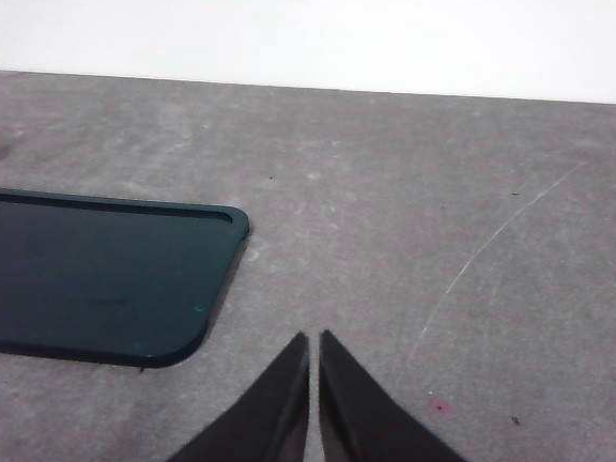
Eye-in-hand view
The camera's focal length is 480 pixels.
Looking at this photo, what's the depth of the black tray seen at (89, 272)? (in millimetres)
329 millimetres.

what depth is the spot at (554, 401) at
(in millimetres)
249 millimetres.

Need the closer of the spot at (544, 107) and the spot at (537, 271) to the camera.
The spot at (537, 271).

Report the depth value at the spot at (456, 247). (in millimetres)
365 millimetres.

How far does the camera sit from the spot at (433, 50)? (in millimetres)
640 millimetres.

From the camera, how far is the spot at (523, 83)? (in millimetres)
650 millimetres.

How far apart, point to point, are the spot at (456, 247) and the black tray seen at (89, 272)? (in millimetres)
263 millimetres.

